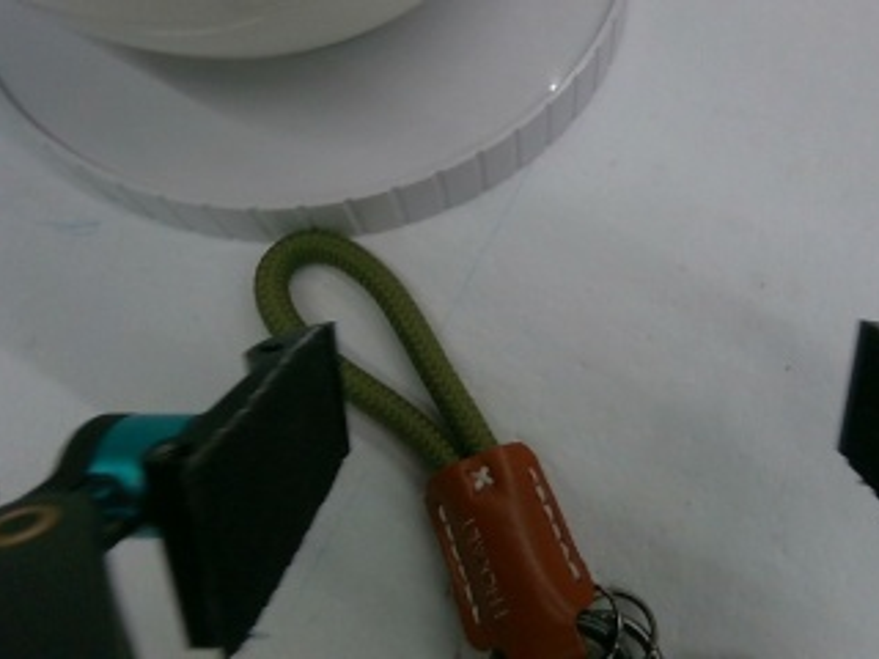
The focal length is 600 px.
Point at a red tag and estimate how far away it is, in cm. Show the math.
Location: (523, 586)
Opposite edges: (455, 581), (572, 541)
Apparent span = √((572 − 455)² + (581 − 541)²) = 124 px
Real span ≈ 2.3 cm
Depth = focal length × real span / apparent span = 600 × 2.3 / 124 = 11.1 cm
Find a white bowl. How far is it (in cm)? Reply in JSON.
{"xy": [204, 28], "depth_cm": 10.5}
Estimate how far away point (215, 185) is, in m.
0.129
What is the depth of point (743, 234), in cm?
14.2
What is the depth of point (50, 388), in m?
0.127
